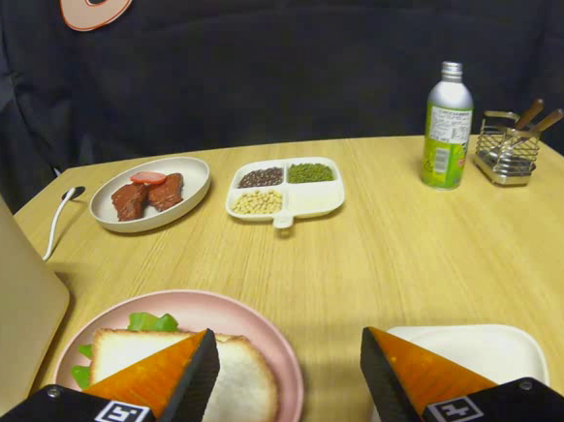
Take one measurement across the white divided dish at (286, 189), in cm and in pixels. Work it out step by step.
Actual span ~ 17.3 cm
Opposite edges: (225, 200), (344, 187)
Span in pixels = sqrt((344 - 225)**2 + (200 - 187)**2) = 120 px
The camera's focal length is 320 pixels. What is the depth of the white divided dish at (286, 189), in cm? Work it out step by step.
Depth = focal length * actual span / span in pixels = 320 * 17.3 / 120 = 46.1 cm
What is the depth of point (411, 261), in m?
0.322
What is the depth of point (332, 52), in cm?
59.2
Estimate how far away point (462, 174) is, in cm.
47.5
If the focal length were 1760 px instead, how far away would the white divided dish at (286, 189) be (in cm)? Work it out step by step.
Depth = focal length * actual span / span in pixels = 1760 * 17.3 / 120 = 253.7 cm
